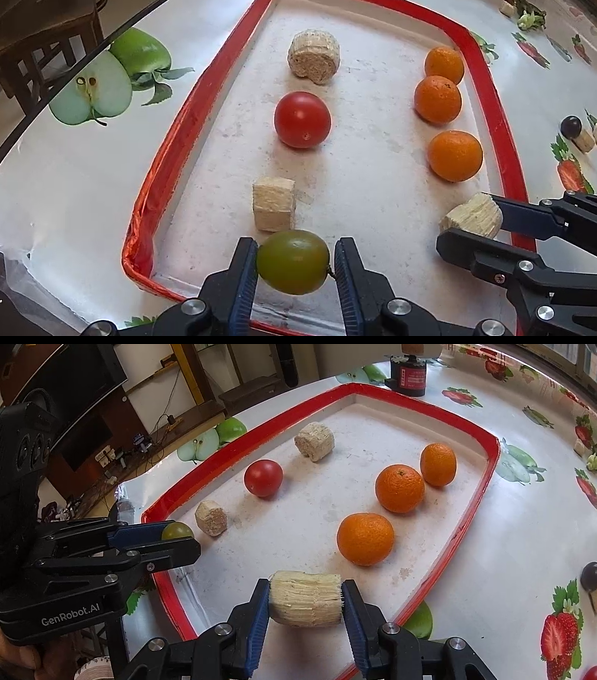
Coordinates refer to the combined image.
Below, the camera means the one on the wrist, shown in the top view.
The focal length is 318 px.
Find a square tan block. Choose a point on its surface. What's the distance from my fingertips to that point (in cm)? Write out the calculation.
Where the fingertips would meet: pixel (294, 248), depth ≈ 13.1 cm
Square tan block: pixel (274, 204), depth ≈ 13.6 cm
Forward = object depth - fingertip depth = 13.6 - 13.1 = 0.5 cm
Right of the fingertips ≈ -0.9 cm
Down from the fingertips ≈ -1.8 cm
Total distance = sqrt(forward^2 + right^2 + down^2) = sqrt(0.5^2 + (-0.9)^2 + (-1.8)^2) = 2.1 cm
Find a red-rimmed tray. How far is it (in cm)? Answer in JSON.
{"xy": [188, 116], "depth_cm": 15.1}
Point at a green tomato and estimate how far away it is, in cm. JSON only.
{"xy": [293, 261], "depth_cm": 11.0}
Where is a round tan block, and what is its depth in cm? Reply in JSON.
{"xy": [312, 55], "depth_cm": 19.5}
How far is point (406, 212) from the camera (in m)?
0.17
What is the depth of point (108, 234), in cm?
13.2
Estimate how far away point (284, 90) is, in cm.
21.0
